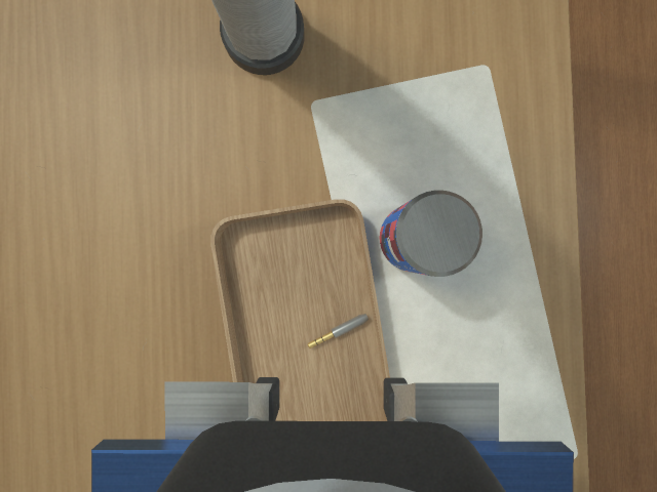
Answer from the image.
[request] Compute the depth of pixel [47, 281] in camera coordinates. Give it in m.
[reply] Pixel [47, 281] sits about 0.454 m away.
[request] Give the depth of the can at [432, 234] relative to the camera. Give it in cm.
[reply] Approximately 35.2 cm.
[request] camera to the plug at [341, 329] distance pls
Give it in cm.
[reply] About 44.5 cm from the camera.
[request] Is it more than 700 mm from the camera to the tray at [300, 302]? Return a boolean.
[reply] False
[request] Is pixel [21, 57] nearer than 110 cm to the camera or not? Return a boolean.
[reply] True
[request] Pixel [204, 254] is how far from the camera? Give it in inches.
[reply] Approximately 18.0 in.
